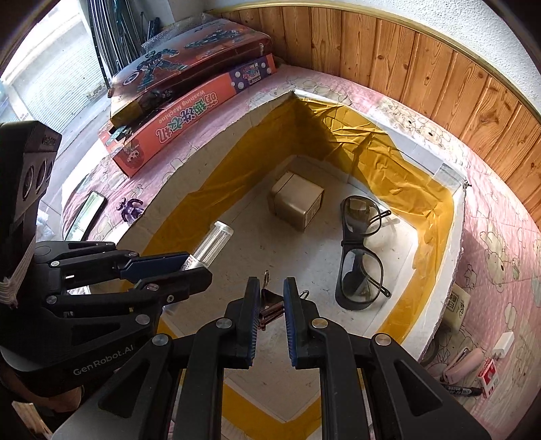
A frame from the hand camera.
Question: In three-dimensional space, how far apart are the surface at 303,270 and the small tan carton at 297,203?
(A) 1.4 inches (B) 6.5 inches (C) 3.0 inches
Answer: (C) 3.0 inches

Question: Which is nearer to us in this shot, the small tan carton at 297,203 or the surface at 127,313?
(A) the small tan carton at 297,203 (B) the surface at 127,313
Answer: (B) the surface at 127,313

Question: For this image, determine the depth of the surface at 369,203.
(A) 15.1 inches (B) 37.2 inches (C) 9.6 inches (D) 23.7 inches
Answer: (C) 9.6 inches

